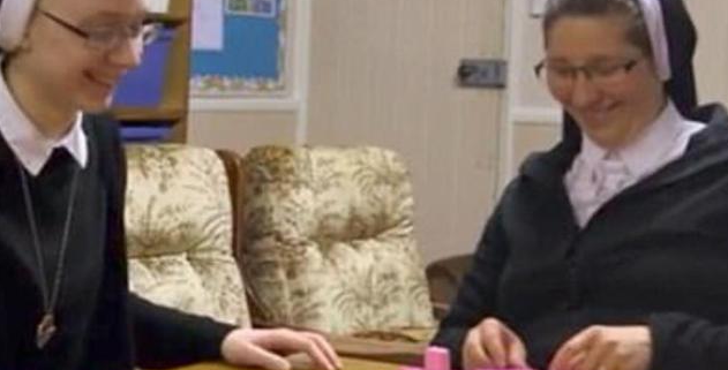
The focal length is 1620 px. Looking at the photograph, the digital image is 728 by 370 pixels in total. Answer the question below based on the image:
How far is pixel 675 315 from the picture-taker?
2.27 meters

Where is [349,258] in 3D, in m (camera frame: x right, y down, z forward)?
(-0.04, 0.19, 4.10)

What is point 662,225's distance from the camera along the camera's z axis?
2349 millimetres

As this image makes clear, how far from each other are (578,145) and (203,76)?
305cm

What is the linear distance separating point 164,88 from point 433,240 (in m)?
1.38

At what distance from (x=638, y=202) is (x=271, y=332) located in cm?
57

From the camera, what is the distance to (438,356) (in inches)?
85.2

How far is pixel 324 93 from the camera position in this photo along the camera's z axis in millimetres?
5966

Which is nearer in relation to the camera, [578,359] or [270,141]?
[578,359]

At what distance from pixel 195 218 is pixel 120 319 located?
1.36 m

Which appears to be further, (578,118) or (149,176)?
(149,176)

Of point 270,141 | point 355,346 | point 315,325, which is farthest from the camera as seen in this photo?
point 270,141

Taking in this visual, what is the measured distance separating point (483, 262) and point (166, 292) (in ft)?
3.65

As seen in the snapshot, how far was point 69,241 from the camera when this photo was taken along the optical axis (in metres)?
2.12

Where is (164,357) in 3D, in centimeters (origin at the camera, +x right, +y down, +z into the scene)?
(-28, 25, 230)

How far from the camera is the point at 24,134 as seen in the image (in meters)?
2.06

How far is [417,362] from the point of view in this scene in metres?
2.70

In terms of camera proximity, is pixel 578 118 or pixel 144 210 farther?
pixel 144 210

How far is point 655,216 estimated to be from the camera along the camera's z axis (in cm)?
236

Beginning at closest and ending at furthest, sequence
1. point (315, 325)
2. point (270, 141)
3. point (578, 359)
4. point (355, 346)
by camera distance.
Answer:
point (578, 359) < point (355, 346) < point (315, 325) < point (270, 141)

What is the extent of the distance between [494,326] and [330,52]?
372 cm

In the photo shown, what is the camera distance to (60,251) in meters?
2.10

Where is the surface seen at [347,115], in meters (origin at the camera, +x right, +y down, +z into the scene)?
(-0.06, -0.25, 5.94)
